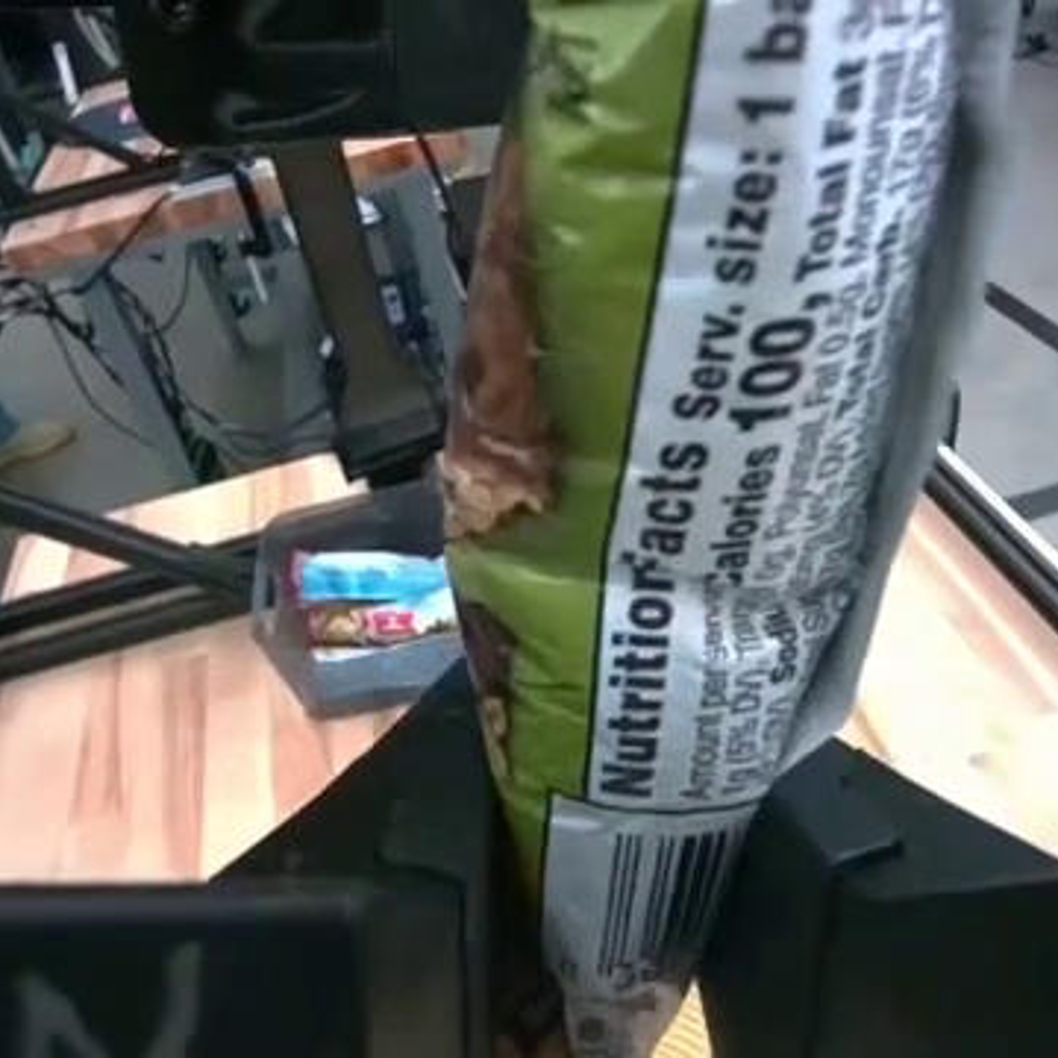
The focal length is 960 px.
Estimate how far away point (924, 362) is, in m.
0.06
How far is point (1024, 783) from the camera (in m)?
0.51
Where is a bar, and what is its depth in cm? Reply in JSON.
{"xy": [706, 442], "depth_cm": 5.9}
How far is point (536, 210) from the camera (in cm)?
5.5
